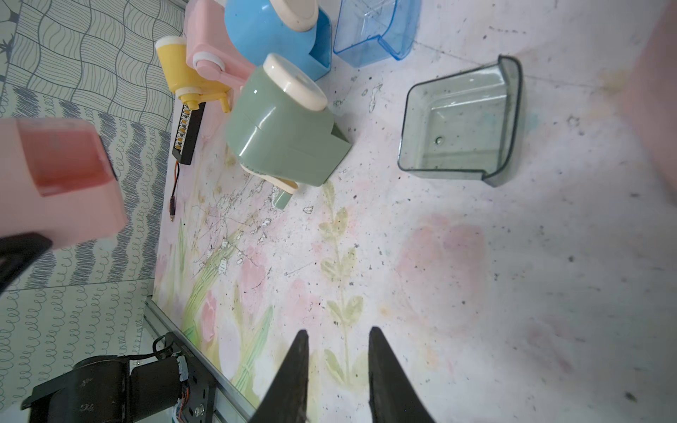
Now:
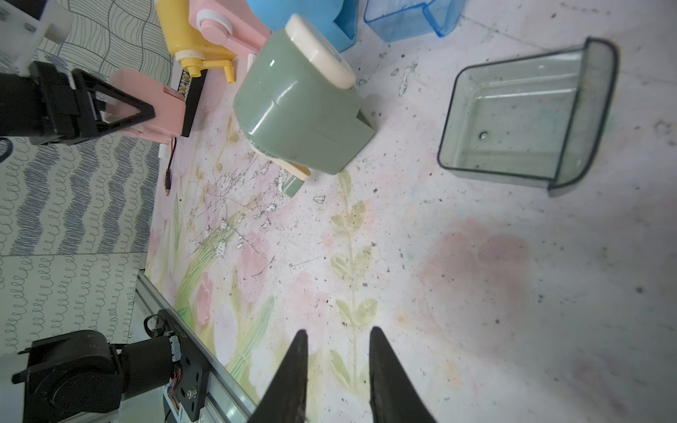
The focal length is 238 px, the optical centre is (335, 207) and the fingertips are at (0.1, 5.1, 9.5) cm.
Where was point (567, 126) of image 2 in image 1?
[502, 127]
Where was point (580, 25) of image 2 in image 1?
[504, 44]
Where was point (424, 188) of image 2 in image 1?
[395, 190]
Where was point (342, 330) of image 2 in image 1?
[334, 329]
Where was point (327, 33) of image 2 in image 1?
[303, 65]
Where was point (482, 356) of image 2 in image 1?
[453, 336]
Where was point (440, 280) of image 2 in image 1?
[414, 271]
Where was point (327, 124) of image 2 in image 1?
[305, 142]
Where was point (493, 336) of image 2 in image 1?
[461, 316]
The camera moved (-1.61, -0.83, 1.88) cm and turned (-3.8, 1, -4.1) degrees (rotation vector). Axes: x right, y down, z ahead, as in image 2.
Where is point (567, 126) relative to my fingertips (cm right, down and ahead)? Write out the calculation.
Same point in image 1: (502, 127)
Lens distortion: small
Corrected for the turn = (502, 127) rotated by (3.8, -1, 4.1) degrees = (506, 122)
Parallax in x = 506 - 567 = -61 px
Pixels from centre = 506 - 335 = 171 px
Depth = (focal length · move right - pixels from centre · move ahead) / parallax = (238 · (-1.61) - 171 · 1.88) / (-61) = (-383.18 - 321.48) / (-61) = -704.66 / (-61) = 11.6 cm
Right of the camera ≈ 11.4 cm
Down from the camera ≈ -3.6 cm
Offset = (right, down, depth) - fingertips = (11.4, -3.6, 11.6) - (0.1, 5.1, 9.5) = (11.3, -8.7, 2.1) cm
Between the fingers? no
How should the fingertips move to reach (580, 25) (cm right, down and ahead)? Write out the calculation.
Same point in image 1: (504, 44)
Lens distortion: small
Corrected for the turn = (504, 44) rotated by (3.8, -1, 4.1) degrees = (518, 35)
Parallax in x = 518 - 580 = -62 px
Pixels from centre = 518 - 335 = 183 px
Depth = (focal length · move right - pixels from centre · move ahead) / parallax = (238 · (-1.61) - 183 · 1.88) / (-62) = (-383.18 - 344.04) / (-62) = -727.22 / (-62) = 11.7 cm
Right of the camera ≈ 12.1 cm
Down from the camera ≈ -8.4 cm
Offset = (right, down, depth) - fingertips = (12.1, -8.4, 11.7) - (0.1, 5.1, 9.5) = (12.0, -13.5, 2.2) cm
Between the fingers? no
